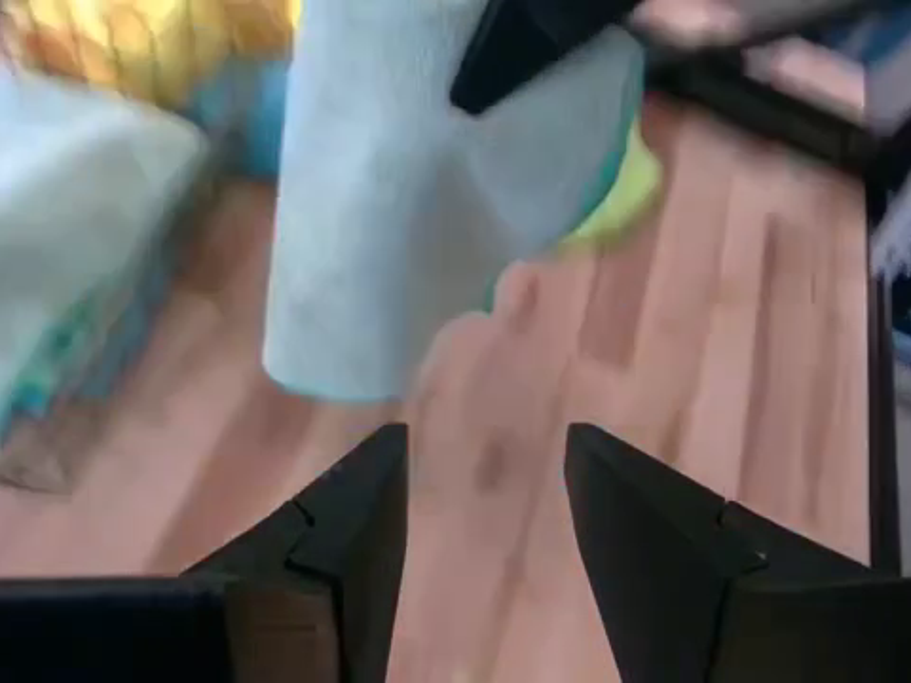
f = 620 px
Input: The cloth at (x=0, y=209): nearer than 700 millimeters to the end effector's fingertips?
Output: Yes
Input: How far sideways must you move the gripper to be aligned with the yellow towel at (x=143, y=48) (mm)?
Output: 207 millimeters left
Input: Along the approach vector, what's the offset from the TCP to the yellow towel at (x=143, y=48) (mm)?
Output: 346 millimeters
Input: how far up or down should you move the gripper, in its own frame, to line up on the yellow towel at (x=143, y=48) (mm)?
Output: 104 millimeters up
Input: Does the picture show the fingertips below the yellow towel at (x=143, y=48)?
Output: Yes
